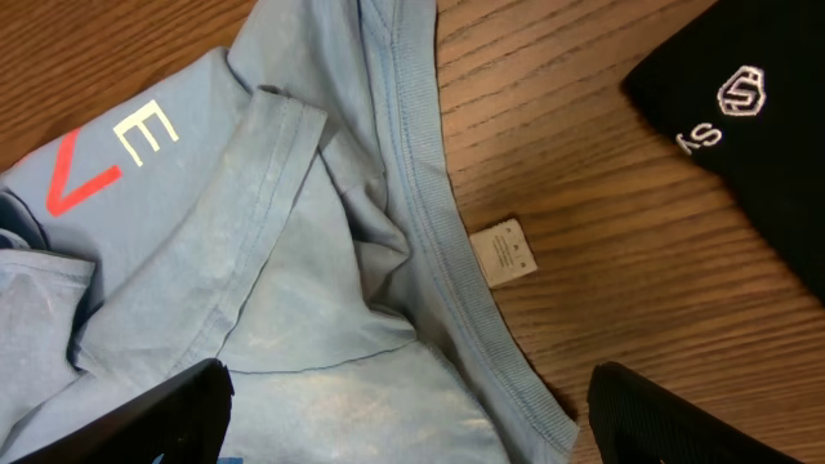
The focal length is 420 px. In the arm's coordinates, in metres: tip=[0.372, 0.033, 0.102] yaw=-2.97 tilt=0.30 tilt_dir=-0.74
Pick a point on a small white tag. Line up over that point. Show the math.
Small white tag: at (499, 242)
Going straight down, the gripper lands at: (452, 259)
Offset right in the picture ≈ 0.021 m
Offset up in the picture ≈ 0.010 m
Picture right, in the arm's axes = (cos(yaw), sin(yaw)) = (cos(-2.97), sin(-2.97)) = (-0.985, -0.171)
Picture up, in the arm's axes = (-sin(yaw), cos(yaw)) = (0.171, -0.985)
Move = offset right · picture right + offset up · picture up = 0.021 · (-0.985, -0.171) + 0.010 · (0.171, -0.985) = (-0.019, -0.013) m
Target = tip + move = (0.372, 0.033) + (-0.019, -0.013) = (0.353, 0.020) m
Length of the move = √((-0.019)² + (-0.013)²) = 0.023 m
Lined up before the move (within 0.02 m)? 0.023 ≥ 0.02, so no
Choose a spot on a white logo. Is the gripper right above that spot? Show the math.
White logo: at (740, 96)
Going straight down, the gripper lands at: (452, 259)
Offset right in the picture ≈ 0.104 m
Offset up in the picture ≈ 0.072 m
Picture right, in the arm's axes = (cos(yaw), sin(yaw)) = (cos(-2.97), sin(-2.97)) = (-0.985, -0.171)
Picture up, in the arm's axes = (-sin(yaw), cos(yaw)) = (0.171, -0.985)
Move = offset right · picture right + offset up · picture up = 0.104 · (-0.985, -0.171) + 0.072 · (0.171, -0.985) = (-0.090, -0.089) m
Target = tip + move = (0.372, 0.033) + (-0.090, -0.089) = (0.282, -0.056) m
Length of the move = √((-0.090)² + (-0.089)²) = 0.127 m
Lined up (within 0.02 m)? 0.127 ≥ 0.02, so no
